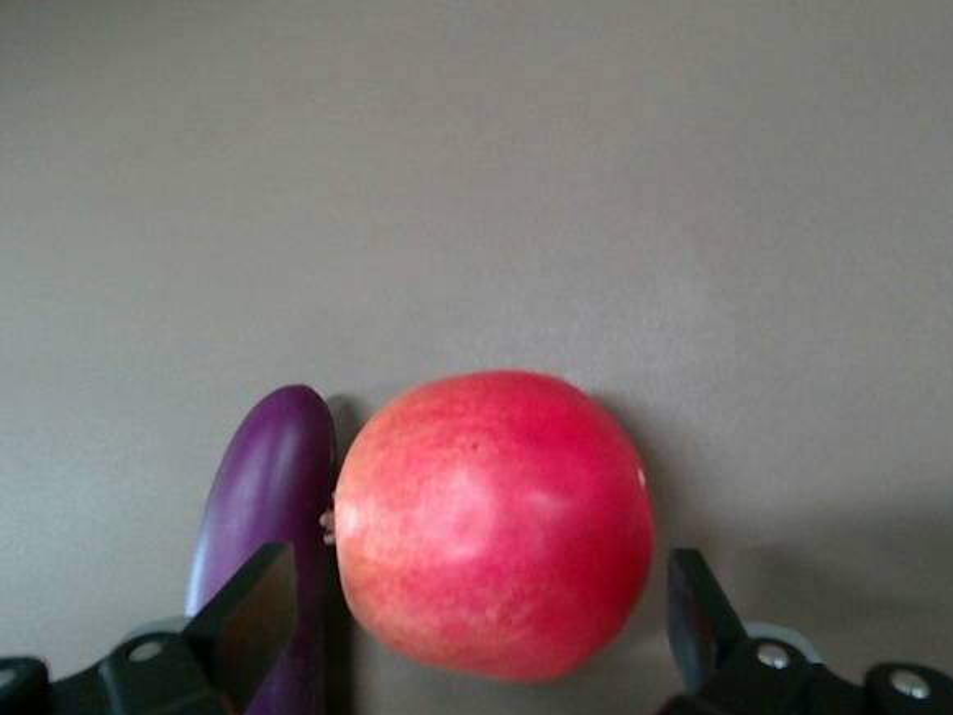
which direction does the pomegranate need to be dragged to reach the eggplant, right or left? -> Left.
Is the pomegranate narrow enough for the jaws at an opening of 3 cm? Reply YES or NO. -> NO.
